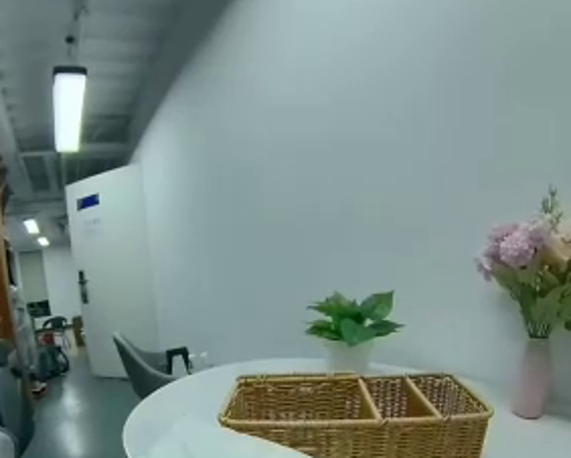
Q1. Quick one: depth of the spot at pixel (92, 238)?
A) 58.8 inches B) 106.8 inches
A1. B)

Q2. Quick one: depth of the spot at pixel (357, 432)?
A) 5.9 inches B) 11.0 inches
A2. B)

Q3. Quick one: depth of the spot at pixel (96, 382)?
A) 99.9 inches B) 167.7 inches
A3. A)

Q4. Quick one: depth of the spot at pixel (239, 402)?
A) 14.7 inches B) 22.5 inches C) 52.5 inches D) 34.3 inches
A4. A)

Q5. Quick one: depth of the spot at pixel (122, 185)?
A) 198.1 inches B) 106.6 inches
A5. B)

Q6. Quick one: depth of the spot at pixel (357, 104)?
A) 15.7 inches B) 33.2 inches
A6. B)

